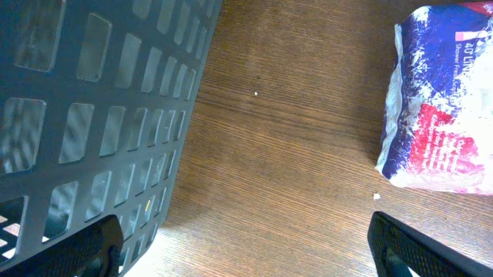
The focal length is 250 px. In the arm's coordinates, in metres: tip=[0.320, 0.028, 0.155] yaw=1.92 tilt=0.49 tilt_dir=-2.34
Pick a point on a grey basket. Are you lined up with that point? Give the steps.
Grey basket: at (103, 60)
Where the gripper would land: (283, 169)
Error right in the image ≈ -0.067 m
Error up in the image ≈ 0.068 m
Image right, in the arm's axes = (cos(yaw), sin(yaw)) = (cos(1.92), sin(1.92)) = (-0.342, 0.940)
Image up, in the arm's axes = (-sin(yaw), cos(yaw)) = (-0.940, -0.342)
Move = error right * image right + error up * image up = -0.067 * (-0.342, 0.940) + 0.068 * (-0.940, -0.342) = (-0.041, -0.086) m
Target = tip + move = (0.320, 0.028) + (-0.041, -0.086) = (0.279, -0.058) m
Distance to move = sqrt((-0.041)^2 + (-0.086)^2) = 0.095 m
Lined up (within 0.02 m)? 0.095 >= 0.02, so no
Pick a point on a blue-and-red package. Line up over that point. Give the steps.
Blue-and-red package: at (435, 158)
Where the gripper would land: (283, 169)
Error right in the image ≈ 0.111 m
Error up in the image ≈ 0.020 m
Image right, in the arm's axes = (cos(yaw), sin(yaw)) = (cos(1.92), sin(1.92)) = (-0.342, 0.940)
Image up, in the arm's axes = (-sin(yaw), cos(yaw)) = (-0.940, -0.342)
Move = error right * image right + error up * image up = 0.111 * (-0.342, 0.940) + 0.020 * (-0.940, -0.342) = (-0.057, 0.098) m
Target = tip + move = (0.320, 0.028) + (-0.057, 0.098) = (0.263, 0.126) m
Distance to move = sqrt((-0.057)^2 + 0.098^2) = 0.113 m
Already lined up (within 0.02 m)? 0.113 >= 0.02, so no
